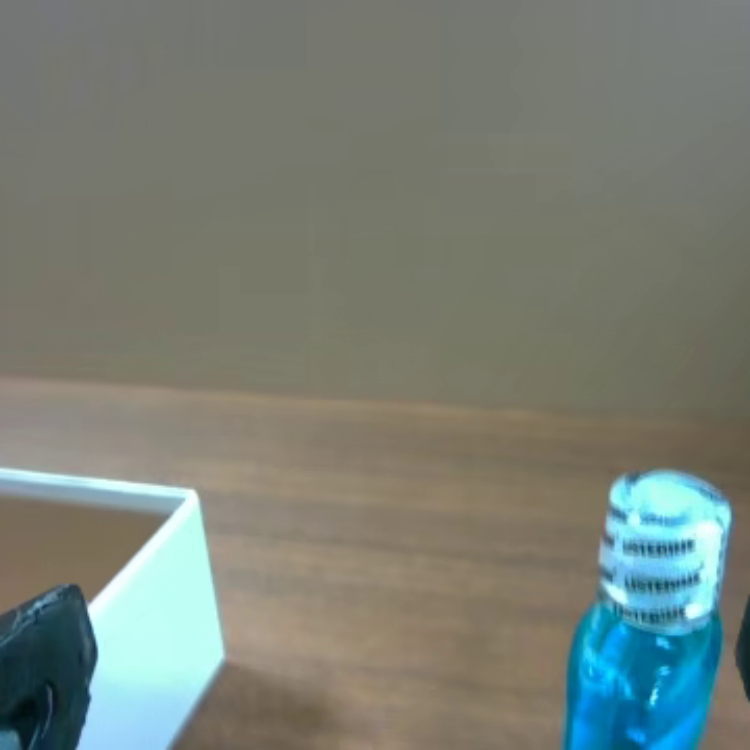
What lateral and vertical jog brings the TCP onto the line toward the mouthwash bottle?
Answer:
Right: 5.3 cm / down: 6.4 cm.
depth of the mouthwash bottle
Answer:
17.1 cm.
